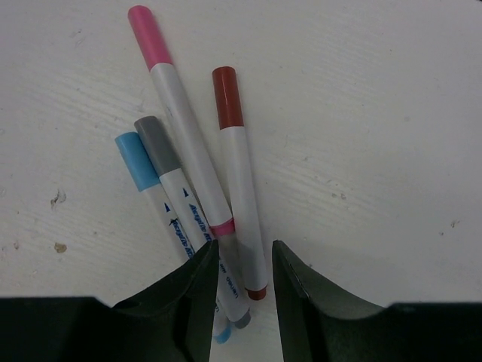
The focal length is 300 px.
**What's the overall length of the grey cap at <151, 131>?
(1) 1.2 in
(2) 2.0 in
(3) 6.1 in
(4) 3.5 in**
(1) 1.2 in

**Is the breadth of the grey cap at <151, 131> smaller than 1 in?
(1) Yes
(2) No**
(1) Yes

